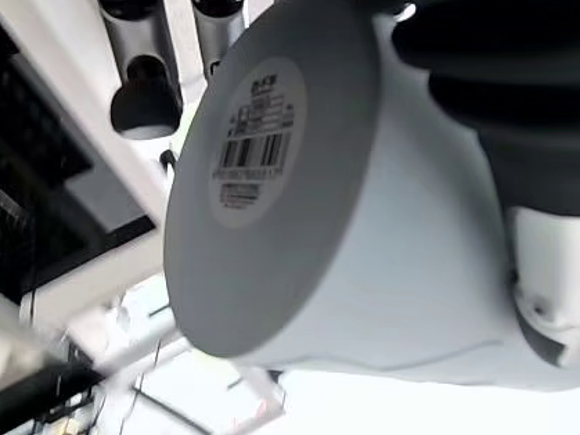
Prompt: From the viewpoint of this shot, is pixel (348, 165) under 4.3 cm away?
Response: no

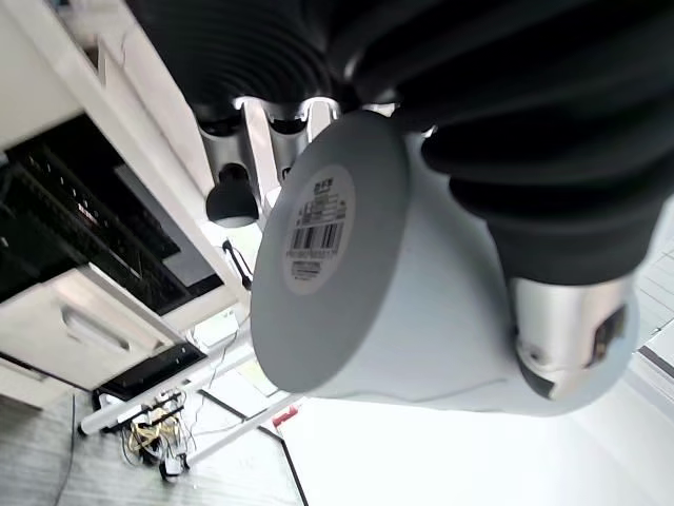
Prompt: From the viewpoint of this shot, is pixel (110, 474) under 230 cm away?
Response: yes

